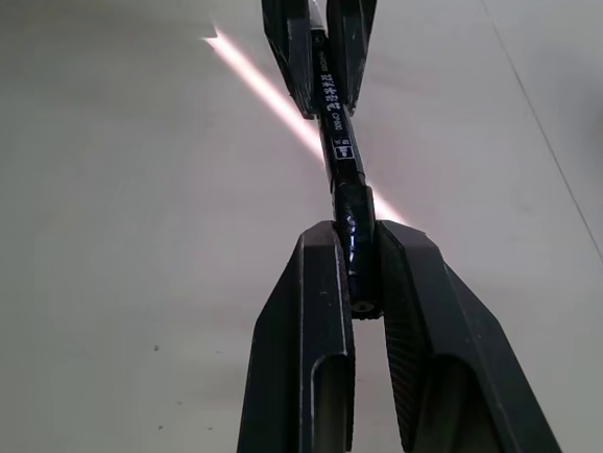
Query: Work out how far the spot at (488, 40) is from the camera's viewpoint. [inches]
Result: The depth is 15.6 inches.
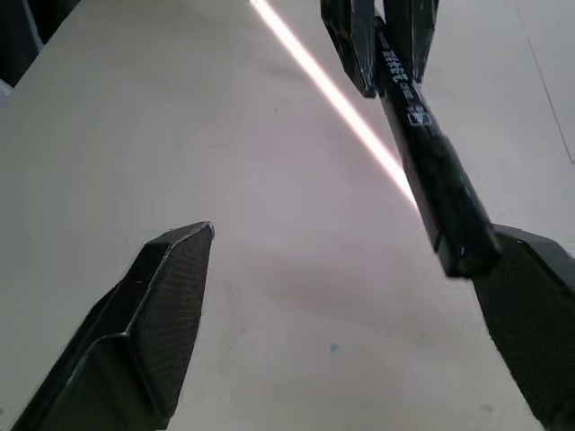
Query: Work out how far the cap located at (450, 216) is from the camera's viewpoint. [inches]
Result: The depth is 3.4 inches.
